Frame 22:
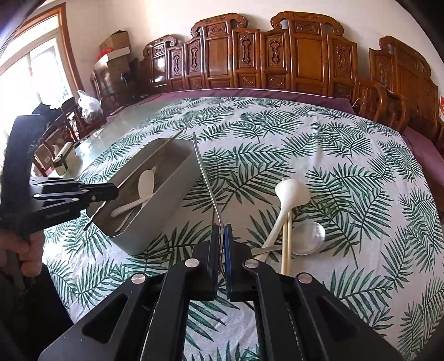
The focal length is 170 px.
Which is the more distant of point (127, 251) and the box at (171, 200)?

the box at (171, 200)

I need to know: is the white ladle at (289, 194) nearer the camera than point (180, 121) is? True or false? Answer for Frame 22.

true

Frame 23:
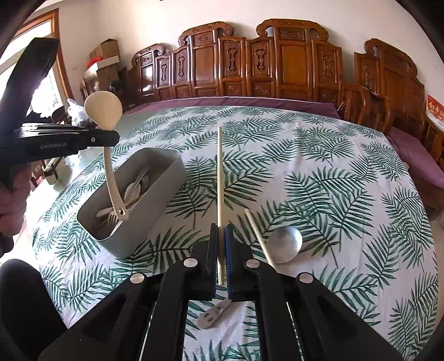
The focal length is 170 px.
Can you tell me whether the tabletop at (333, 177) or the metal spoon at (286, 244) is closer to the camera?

the metal spoon

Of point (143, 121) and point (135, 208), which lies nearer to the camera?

point (135, 208)

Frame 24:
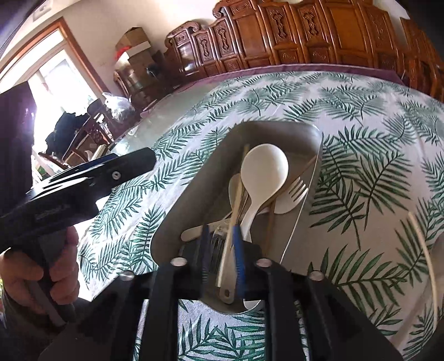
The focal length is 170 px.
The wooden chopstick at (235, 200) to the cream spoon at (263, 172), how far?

44 millimetres

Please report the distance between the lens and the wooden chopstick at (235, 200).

191 millimetres

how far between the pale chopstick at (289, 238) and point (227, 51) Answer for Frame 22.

1405 millimetres

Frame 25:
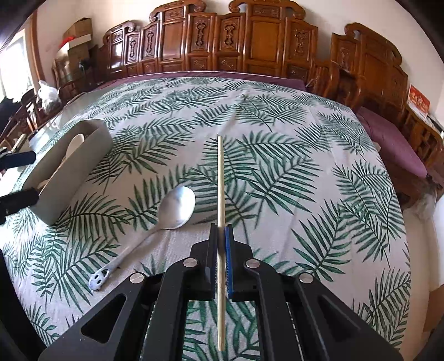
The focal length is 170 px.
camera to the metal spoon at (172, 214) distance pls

178 millimetres

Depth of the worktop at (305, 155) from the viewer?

247 millimetres

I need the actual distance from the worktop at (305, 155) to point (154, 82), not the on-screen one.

593 millimetres

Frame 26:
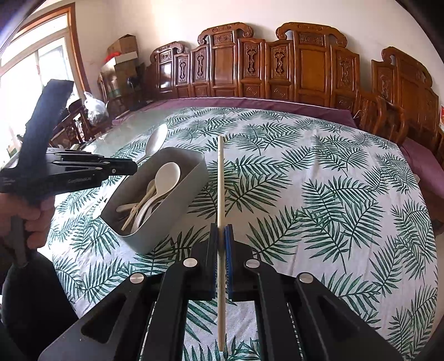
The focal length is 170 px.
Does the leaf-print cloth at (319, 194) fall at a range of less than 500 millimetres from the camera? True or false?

true

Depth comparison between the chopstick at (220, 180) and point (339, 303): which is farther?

the chopstick at (220, 180)

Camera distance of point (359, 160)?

326 millimetres

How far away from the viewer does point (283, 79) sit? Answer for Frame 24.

424 millimetres

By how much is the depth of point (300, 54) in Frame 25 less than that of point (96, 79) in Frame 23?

471 millimetres

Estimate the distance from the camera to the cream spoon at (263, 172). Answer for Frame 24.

186 millimetres

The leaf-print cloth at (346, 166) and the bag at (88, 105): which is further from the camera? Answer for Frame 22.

the bag

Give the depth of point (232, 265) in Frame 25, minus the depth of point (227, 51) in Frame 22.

-951 millimetres

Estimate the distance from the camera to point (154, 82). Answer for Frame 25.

529 millimetres

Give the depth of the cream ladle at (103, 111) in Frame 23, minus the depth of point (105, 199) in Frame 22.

-23 millimetres

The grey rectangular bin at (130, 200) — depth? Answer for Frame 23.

282 millimetres

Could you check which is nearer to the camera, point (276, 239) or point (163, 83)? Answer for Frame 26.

point (276, 239)

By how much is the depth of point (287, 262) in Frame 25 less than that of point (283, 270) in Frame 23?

30 millimetres

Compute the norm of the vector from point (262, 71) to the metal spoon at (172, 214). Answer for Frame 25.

1156 millimetres

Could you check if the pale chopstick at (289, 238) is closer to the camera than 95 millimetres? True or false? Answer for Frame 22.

false

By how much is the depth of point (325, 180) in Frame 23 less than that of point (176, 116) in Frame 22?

284 millimetres

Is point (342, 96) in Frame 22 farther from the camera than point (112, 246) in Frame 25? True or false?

true

